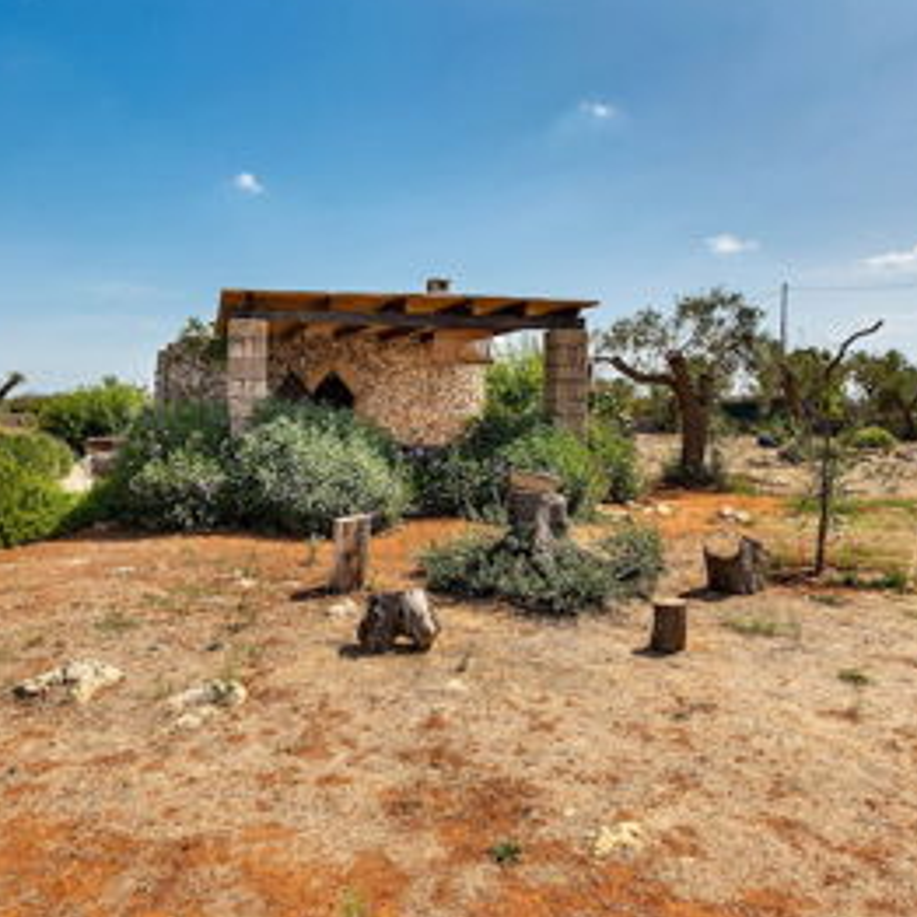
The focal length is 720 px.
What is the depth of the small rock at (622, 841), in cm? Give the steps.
Edge pixels: (591, 842), (646, 833)
True size ≈ 23.4 cm
Apparent size = √((646 − 591)² + (842 − 833)²) = 56 px
Distance from the camera = focal length × true size ÷ apparent size = 720 × 23.4 ÷ 56 = 300.9 cm
